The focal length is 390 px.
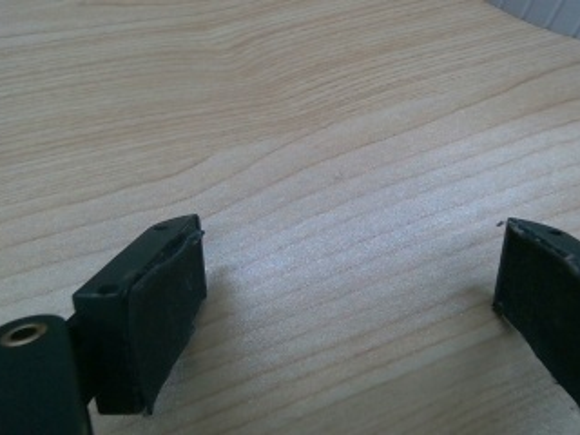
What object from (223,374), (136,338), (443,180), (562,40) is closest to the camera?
(136,338)

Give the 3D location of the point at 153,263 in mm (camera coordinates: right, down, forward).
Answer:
(-25, 8, 73)

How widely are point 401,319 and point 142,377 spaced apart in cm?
6.6

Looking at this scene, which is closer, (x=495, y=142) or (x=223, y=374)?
(x=223, y=374)

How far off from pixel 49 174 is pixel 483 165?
141 mm

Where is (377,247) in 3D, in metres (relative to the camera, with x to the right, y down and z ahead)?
(0.026, 0.009, 0.115)

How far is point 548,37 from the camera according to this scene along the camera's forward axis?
154mm

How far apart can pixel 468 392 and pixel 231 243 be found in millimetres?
75

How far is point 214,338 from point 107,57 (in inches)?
4.59

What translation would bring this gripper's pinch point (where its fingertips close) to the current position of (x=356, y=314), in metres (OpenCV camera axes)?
(0.001, 0.019, -0.007)

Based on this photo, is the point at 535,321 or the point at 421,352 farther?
the point at 421,352

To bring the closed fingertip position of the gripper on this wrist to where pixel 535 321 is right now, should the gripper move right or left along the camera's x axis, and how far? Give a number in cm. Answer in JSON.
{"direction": "right", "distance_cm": 3.4}

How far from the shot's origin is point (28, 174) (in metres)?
0.13

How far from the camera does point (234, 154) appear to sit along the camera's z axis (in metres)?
0.13

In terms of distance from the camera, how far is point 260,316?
0.11 meters

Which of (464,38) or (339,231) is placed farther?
(464,38)

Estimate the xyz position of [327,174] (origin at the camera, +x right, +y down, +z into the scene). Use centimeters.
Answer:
(1.2, -1.4, 12.7)

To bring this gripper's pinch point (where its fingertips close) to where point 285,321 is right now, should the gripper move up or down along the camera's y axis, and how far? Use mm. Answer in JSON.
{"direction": "down", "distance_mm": 20}

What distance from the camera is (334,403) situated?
0.316ft

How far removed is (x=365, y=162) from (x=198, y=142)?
0.184 feet

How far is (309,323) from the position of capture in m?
0.10

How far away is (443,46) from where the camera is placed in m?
0.15

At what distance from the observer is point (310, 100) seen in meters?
0.14

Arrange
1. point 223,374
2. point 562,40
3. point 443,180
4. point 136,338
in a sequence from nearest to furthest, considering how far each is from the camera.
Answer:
1. point 136,338
2. point 223,374
3. point 443,180
4. point 562,40

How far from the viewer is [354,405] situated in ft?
0.31

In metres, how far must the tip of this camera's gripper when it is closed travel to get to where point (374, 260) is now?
0.009
